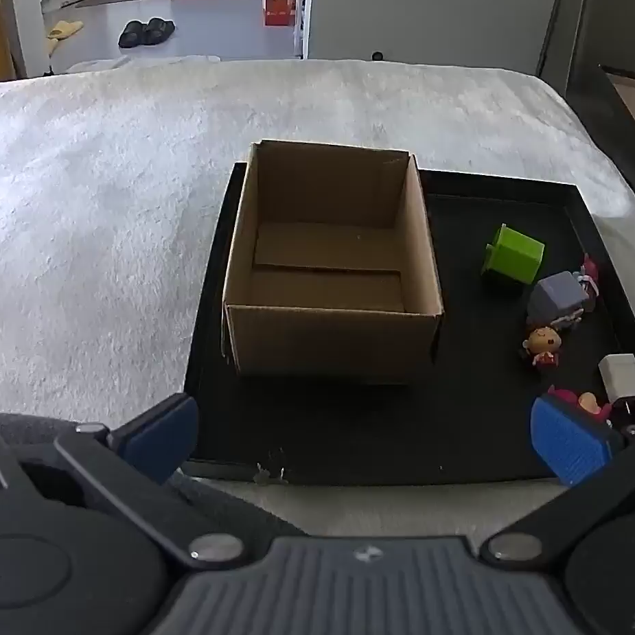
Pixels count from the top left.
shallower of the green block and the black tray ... black tray
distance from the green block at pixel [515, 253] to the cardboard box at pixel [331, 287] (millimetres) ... 172
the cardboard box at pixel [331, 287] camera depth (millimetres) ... 455
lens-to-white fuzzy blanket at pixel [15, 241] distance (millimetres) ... 471
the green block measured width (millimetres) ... 54
